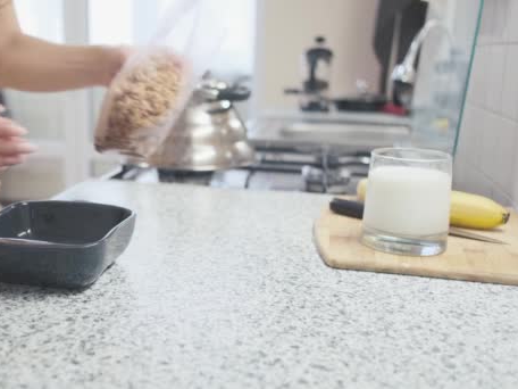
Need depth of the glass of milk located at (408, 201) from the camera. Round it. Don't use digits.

Ninety-nine centimetres

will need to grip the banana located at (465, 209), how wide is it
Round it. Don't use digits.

Four centimetres

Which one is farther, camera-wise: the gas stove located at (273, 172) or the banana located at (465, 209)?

The gas stove

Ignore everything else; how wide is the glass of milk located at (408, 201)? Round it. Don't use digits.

Nine centimetres

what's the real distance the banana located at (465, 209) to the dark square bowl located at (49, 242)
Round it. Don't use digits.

Forty-nine centimetres

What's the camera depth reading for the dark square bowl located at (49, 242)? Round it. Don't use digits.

Ninety-two centimetres

